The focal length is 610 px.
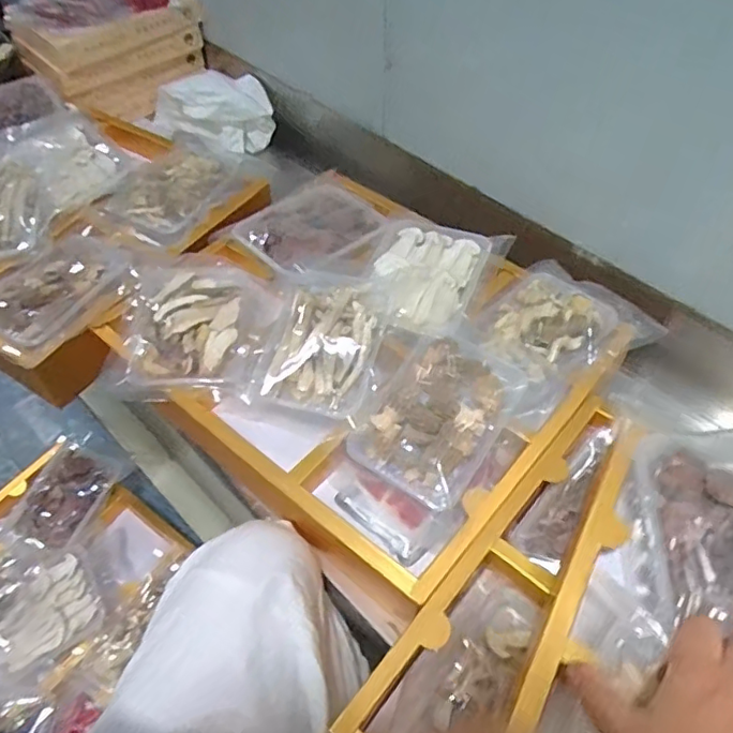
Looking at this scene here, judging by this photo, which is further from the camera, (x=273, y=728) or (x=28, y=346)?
(x=28, y=346)

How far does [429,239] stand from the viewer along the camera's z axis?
2.328 feet

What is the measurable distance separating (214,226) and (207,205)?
0.03m

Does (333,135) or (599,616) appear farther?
(333,135)

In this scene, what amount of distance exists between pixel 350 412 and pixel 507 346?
0.18 metres

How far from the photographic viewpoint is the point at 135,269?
0.71m

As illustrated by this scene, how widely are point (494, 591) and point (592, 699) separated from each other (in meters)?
0.19

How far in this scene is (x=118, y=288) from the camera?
0.68 metres

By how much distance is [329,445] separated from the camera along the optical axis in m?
0.57

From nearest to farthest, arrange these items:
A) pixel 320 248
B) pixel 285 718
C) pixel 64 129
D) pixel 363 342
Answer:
pixel 285 718, pixel 363 342, pixel 320 248, pixel 64 129

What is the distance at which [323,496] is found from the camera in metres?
0.58

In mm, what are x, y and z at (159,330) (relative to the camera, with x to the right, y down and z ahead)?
(-213, -37, 632)

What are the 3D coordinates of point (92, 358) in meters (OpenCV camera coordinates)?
(-0.285, -0.008, 0.640)

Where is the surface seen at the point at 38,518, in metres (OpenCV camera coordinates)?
(-0.475, 0.219, 0.888)

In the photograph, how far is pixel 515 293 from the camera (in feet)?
2.22

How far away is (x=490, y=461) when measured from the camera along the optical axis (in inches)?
21.73

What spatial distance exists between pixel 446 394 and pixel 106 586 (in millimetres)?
548

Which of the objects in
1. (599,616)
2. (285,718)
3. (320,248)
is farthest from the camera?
(320,248)

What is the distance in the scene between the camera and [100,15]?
0.92 metres

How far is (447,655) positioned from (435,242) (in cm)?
43.6

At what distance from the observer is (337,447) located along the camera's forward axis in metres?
0.57

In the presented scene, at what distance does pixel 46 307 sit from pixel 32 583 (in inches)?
15.79

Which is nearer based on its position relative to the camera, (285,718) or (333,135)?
(285,718)
